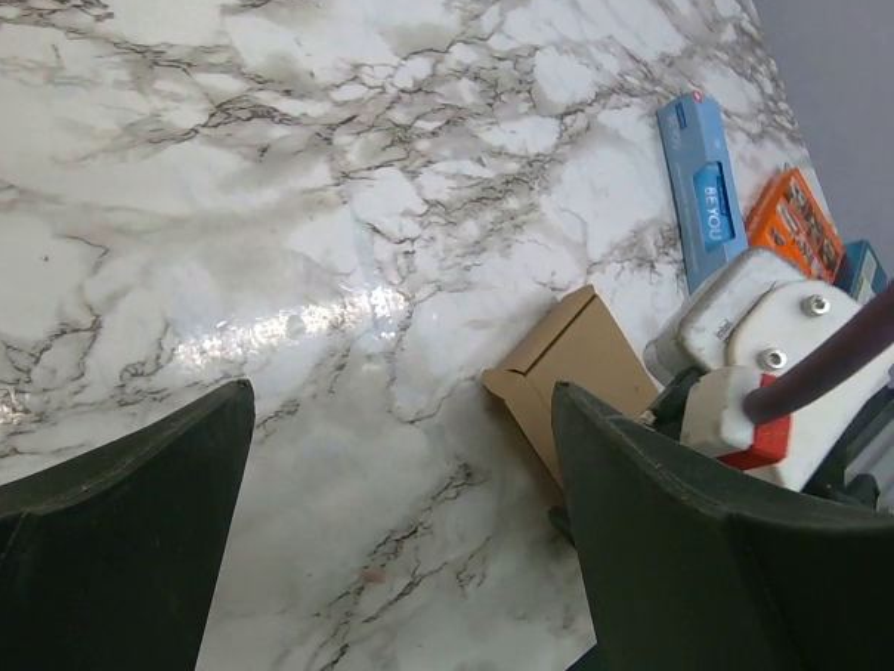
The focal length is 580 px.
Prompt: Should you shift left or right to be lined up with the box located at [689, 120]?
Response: right

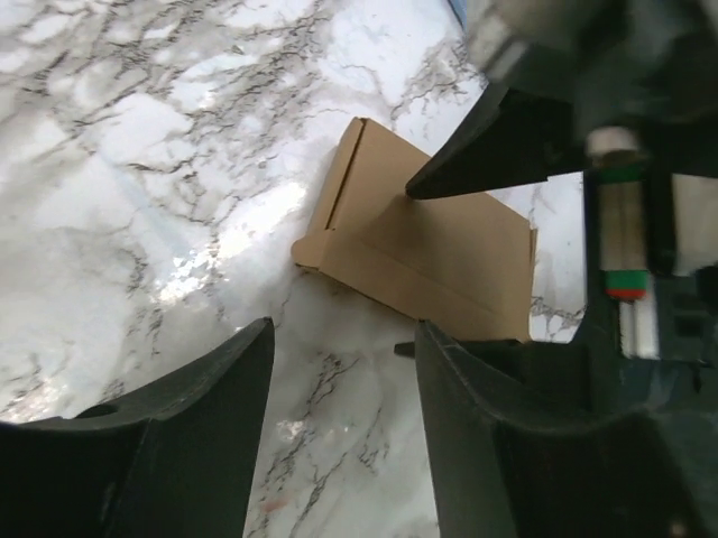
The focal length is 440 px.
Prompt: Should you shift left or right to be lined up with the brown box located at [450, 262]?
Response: right

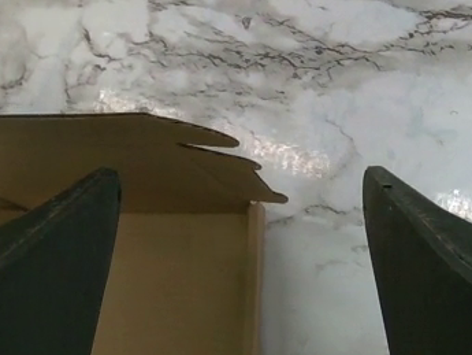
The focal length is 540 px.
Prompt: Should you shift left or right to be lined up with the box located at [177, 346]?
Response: left

